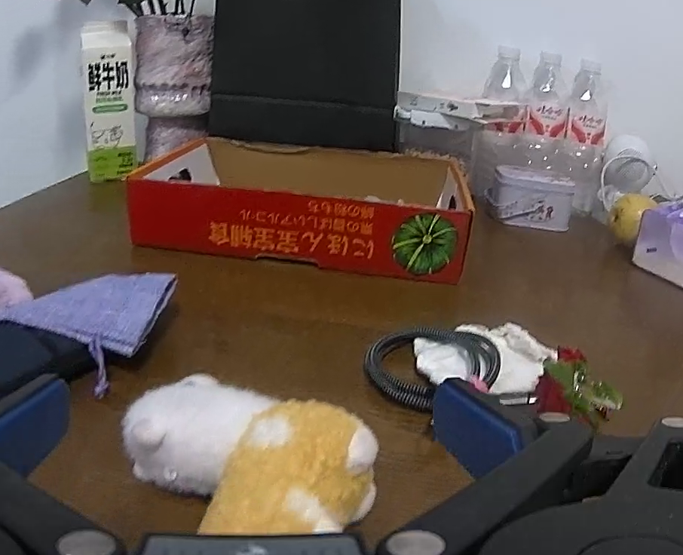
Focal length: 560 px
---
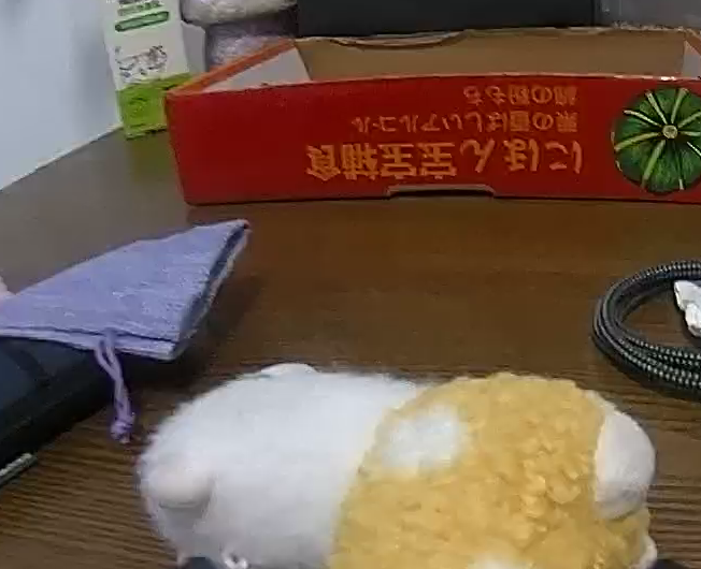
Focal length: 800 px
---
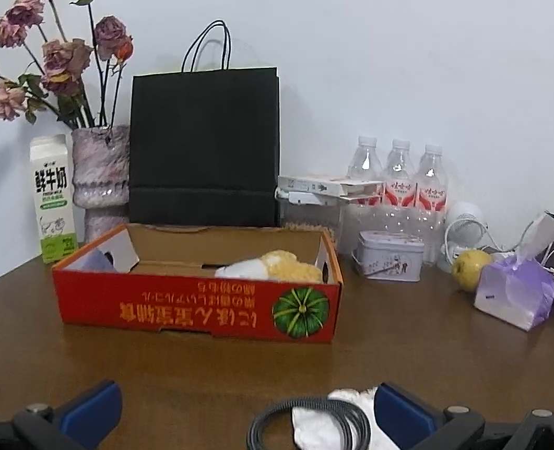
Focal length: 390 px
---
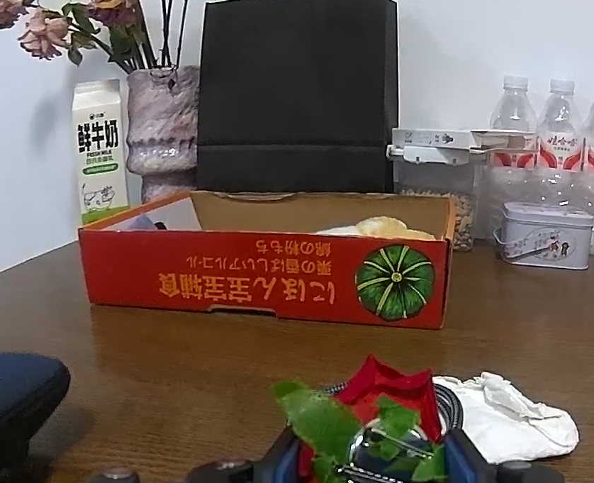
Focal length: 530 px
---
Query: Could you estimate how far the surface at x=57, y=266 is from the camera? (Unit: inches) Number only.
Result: 24.6
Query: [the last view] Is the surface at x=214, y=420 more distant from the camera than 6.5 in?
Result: Yes
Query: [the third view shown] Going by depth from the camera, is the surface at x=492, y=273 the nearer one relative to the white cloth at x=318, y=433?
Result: No
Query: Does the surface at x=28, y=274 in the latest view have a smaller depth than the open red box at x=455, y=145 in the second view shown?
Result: No
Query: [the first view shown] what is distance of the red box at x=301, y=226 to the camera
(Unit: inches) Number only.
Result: 19.7
